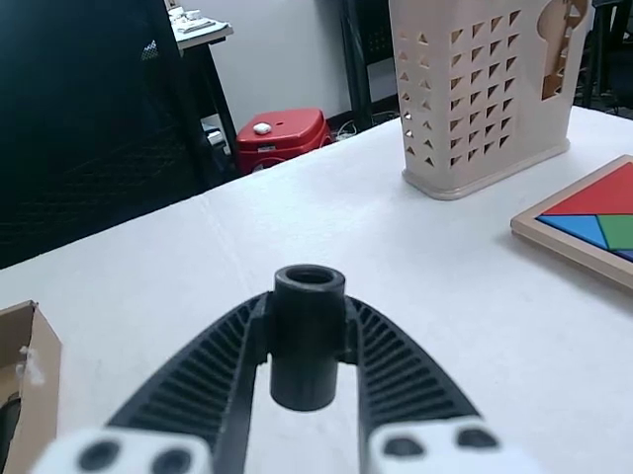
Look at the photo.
The pale wall located at column 282, row 50 is less than 1000 mm from camera, true?
no
Which is the more faraway one, the perforated beige basket located at column 482, row 94 or the red tub located at column 279, row 131?
the red tub
Which is more close to camera, the point at column 285, row 38 or the point at column 54, row 128?
the point at column 54, row 128
The perforated beige basket located at column 482, row 94 from the pale wall located at column 282, row 50, distance (mm)? A rough figure will do.
1390 mm
Less than 400 mm between the lens and the point at column 237, row 276?
yes
Would you say the point at column 256, row 174 sits under 700 mm away from the camera?
yes
